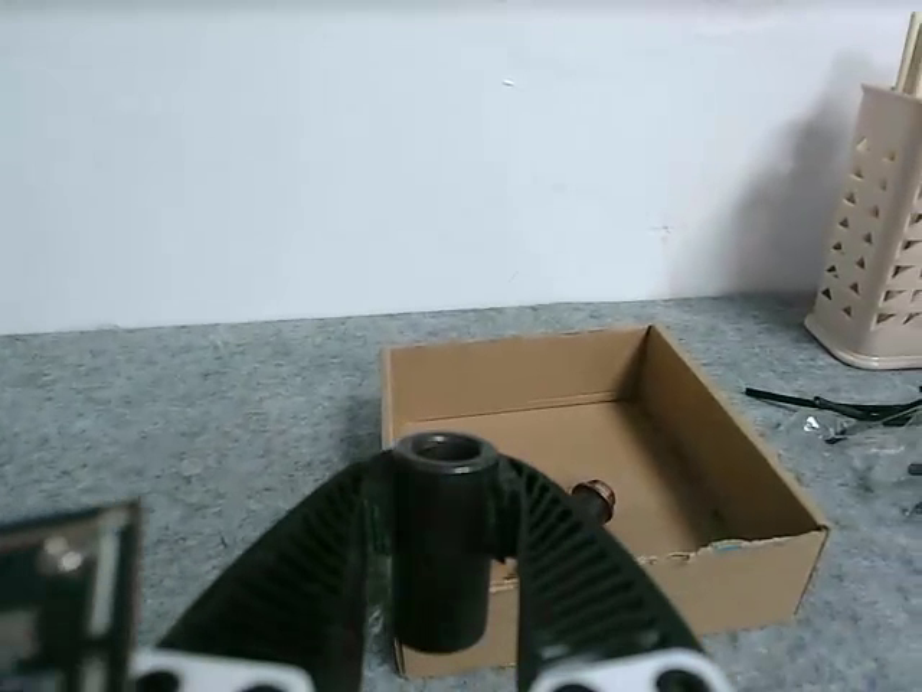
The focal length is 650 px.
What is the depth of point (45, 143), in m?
0.409
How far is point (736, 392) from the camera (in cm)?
40.2
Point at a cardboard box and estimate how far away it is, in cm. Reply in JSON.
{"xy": [612, 407], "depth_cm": 37.4}
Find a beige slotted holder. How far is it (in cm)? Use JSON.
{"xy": [866, 317], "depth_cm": 41.6}
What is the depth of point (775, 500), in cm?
26.2
